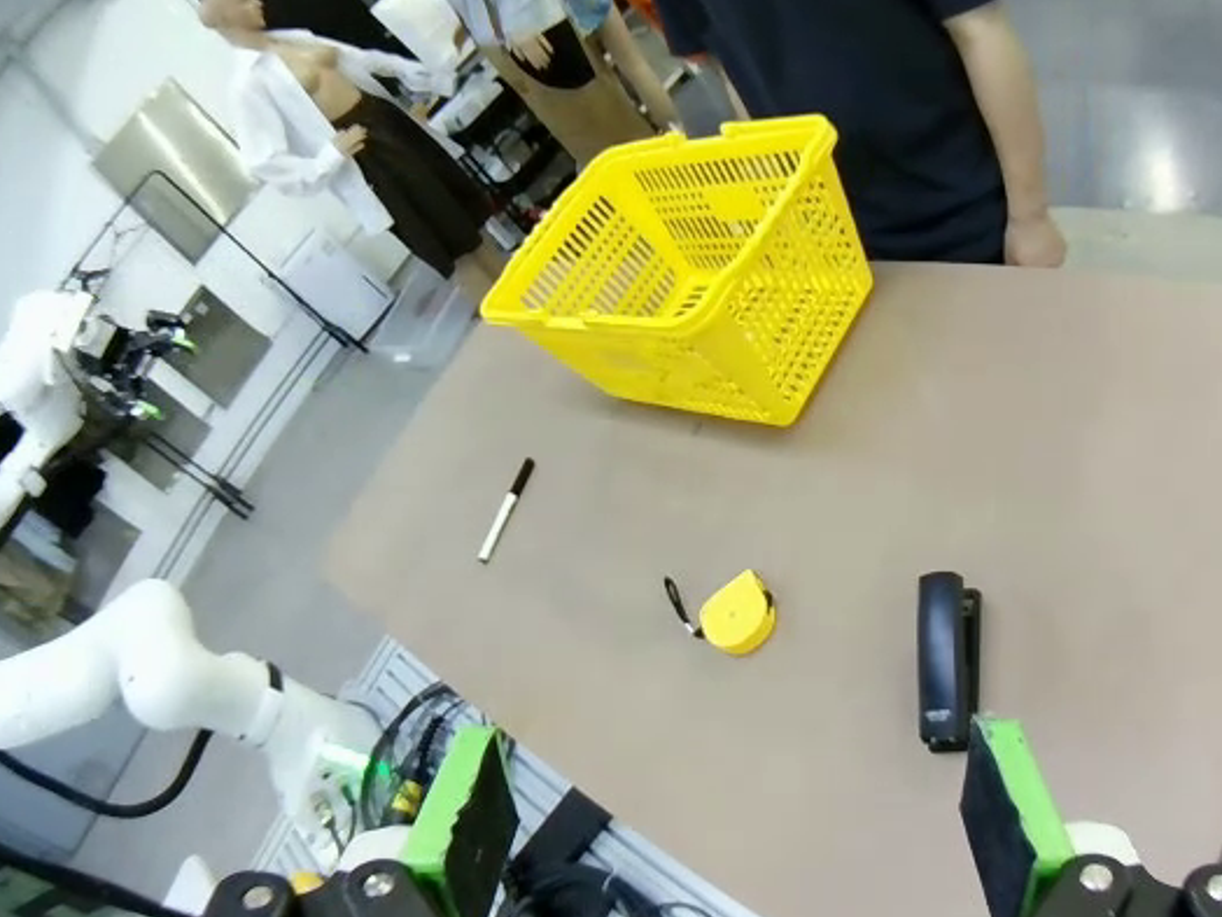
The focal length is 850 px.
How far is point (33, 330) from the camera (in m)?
0.830
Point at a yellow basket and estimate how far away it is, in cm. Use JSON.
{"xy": [717, 222], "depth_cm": 90.2}
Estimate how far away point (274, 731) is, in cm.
95.4
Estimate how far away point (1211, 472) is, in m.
0.535
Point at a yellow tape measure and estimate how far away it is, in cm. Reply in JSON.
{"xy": [738, 619], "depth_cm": 66.8}
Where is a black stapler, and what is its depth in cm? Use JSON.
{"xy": [945, 603], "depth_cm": 54.2}
